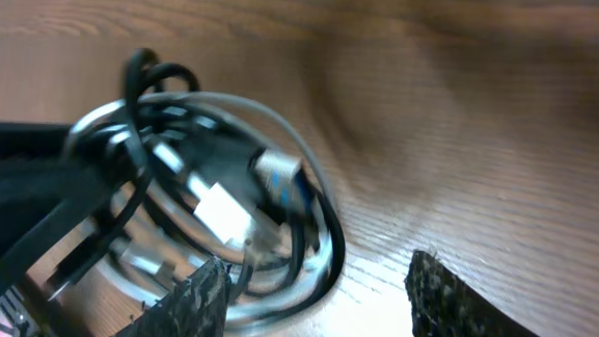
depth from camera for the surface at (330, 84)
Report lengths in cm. 24.0
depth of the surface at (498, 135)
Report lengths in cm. 17.9
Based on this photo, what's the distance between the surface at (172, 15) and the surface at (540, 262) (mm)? 373
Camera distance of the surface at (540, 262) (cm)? 16.6
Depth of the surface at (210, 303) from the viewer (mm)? 83
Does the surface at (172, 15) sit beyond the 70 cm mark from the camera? Nope
